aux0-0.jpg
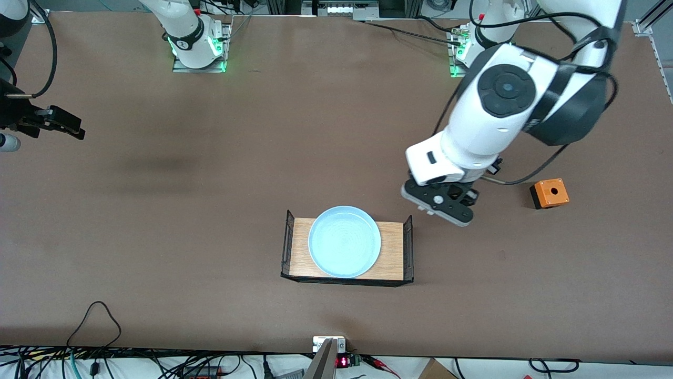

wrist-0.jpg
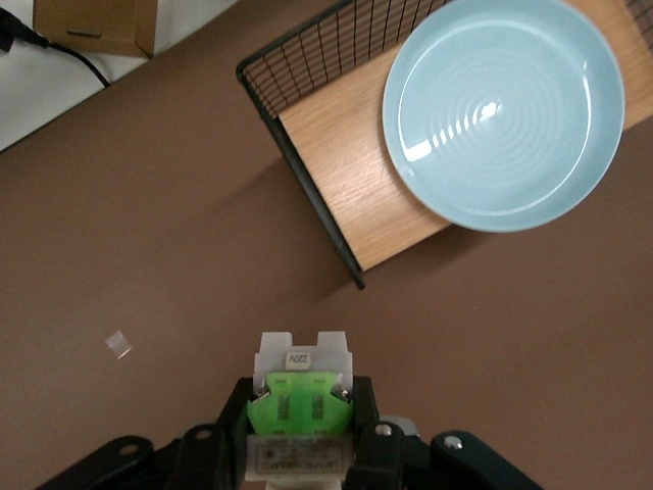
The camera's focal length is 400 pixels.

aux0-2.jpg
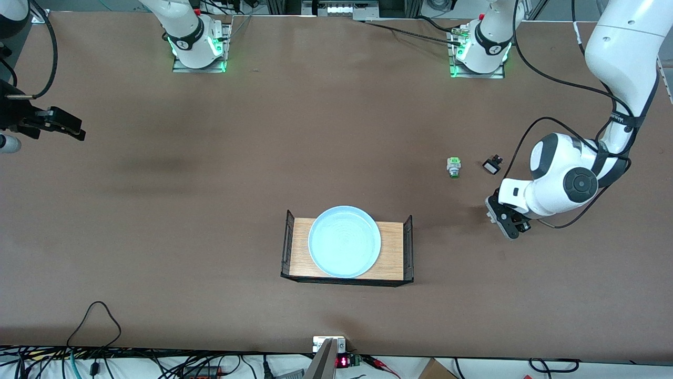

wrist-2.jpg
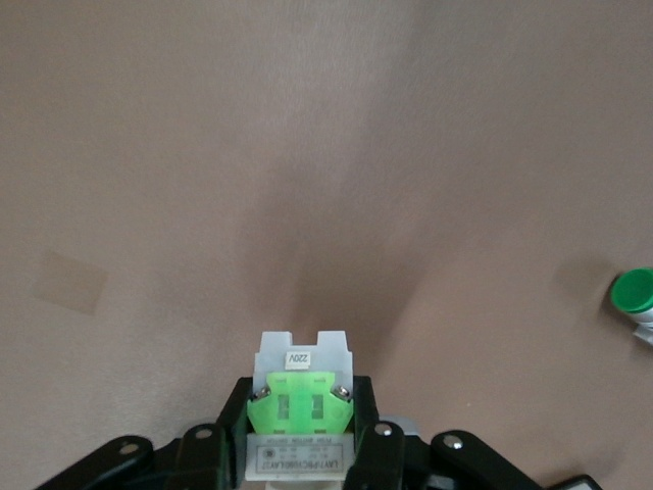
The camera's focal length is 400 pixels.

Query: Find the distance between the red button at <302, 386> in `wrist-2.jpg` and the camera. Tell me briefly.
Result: It's 145 mm away.
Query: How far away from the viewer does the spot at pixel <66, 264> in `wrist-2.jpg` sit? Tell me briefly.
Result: The depth is 185 mm.
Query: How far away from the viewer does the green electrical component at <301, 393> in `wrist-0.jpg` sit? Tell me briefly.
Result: I'd estimate 137 mm.
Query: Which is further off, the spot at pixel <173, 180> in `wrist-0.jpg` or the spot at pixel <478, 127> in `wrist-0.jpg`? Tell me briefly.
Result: The spot at pixel <173, 180> in `wrist-0.jpg`, I'd say.
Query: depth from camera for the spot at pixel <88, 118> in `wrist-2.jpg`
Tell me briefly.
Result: 179 mm or so.
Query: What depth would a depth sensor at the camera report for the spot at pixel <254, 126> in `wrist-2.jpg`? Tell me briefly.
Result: Approximately 187 mm.
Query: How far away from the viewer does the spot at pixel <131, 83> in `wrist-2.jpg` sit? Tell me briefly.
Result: That's 179 mm.
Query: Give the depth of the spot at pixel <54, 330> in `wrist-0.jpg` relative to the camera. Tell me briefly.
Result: 509 mm, roughly.
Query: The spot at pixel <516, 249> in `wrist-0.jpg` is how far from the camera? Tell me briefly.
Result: Looks like 488 mm.
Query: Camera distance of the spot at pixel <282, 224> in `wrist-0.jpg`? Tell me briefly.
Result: Approximately 494 mm.
